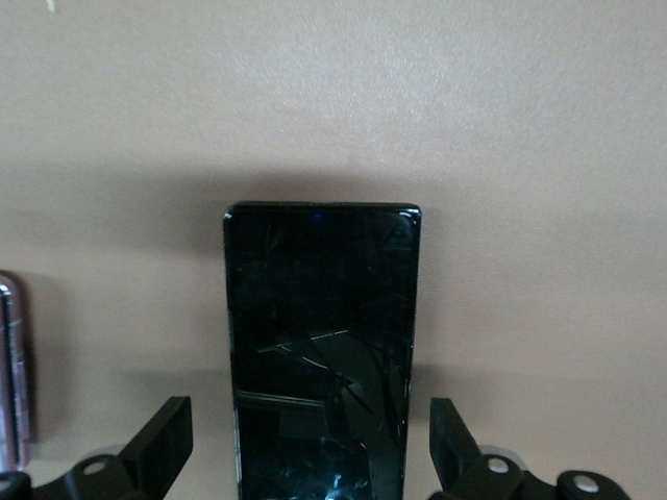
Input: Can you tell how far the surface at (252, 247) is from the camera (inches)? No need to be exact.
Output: The camera is 6in from the surface at (252, 247).
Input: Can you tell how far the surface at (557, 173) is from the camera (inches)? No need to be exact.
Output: The camera is 6in from the surface at (557, 173).
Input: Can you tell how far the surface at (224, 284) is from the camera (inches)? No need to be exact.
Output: The camera is 6in from the surface at (224, 284).
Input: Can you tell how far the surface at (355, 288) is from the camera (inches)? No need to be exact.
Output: The camera is 6in from the surface at (355, 288).
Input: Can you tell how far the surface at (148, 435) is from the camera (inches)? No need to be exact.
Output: The camera is 5in from the surface at (148, 435).
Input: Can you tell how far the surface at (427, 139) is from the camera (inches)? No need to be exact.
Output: The camera is 6in from the surface at (427, 139).
